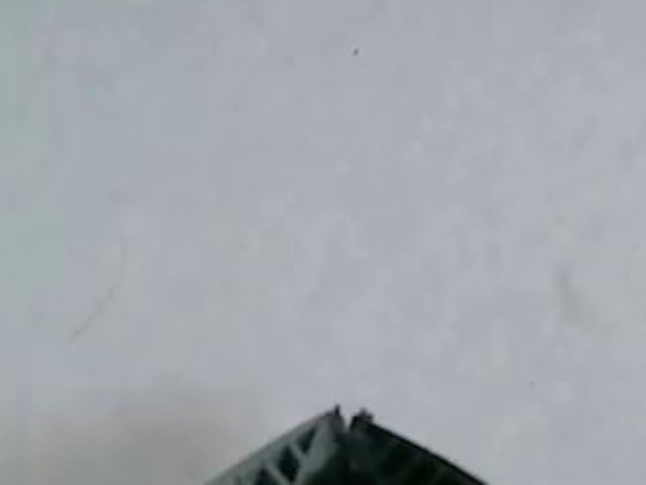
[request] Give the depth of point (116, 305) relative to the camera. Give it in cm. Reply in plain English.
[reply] Point (116, 305) sits about 17.2 cm away.
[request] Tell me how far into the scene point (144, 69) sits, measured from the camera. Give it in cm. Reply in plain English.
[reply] 19.4 cm.
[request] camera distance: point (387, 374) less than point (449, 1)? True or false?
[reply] true
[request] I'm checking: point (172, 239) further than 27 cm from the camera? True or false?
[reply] false
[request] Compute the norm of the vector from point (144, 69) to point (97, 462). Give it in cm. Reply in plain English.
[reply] Roughly 7.7 cm in a straight line.
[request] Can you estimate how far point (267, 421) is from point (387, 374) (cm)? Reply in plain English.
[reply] Approximately 2.1 cm.
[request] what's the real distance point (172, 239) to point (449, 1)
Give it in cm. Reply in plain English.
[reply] roughly 7.6 cm
